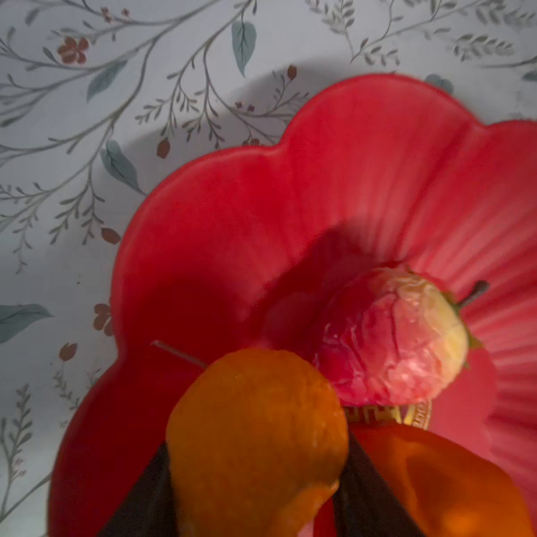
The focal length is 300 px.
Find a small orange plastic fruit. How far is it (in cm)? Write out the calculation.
Position in the image: (255, 437)
Opposite edges: (167, 443), (347, 443)
Size in pixels = 347 − 167 = 180 px
Real size ≈ 4.6 cm
Distance = focal length × real size / size in pixels = 300 × 4.6 / 180 = 7.7 cm
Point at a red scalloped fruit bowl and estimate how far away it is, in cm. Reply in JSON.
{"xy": [387, 180], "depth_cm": 13.6}
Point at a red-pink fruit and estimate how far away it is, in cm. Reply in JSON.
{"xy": [389, 343], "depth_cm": 10.6}
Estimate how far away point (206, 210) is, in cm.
11.3
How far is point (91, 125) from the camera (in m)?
0.155
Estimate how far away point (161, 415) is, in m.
0.110
